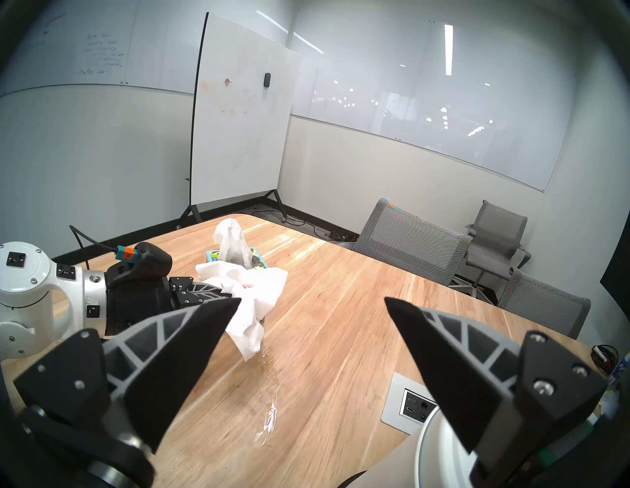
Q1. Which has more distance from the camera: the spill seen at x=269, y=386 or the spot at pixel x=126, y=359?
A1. the spill seen at x=269, y=386

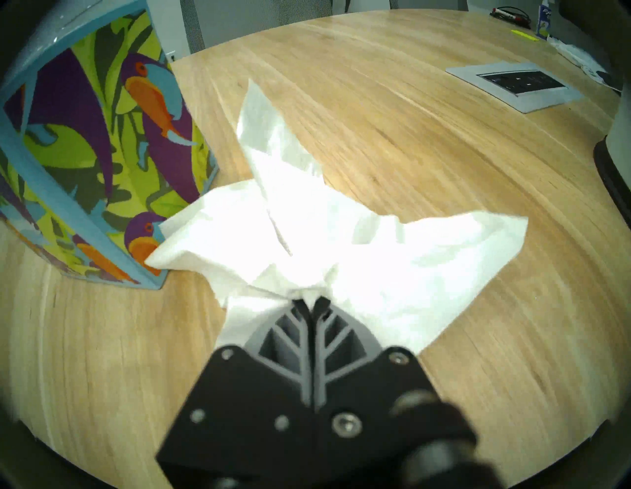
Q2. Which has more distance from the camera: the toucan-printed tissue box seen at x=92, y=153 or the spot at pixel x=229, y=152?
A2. the spot at pixel x=229, y=152

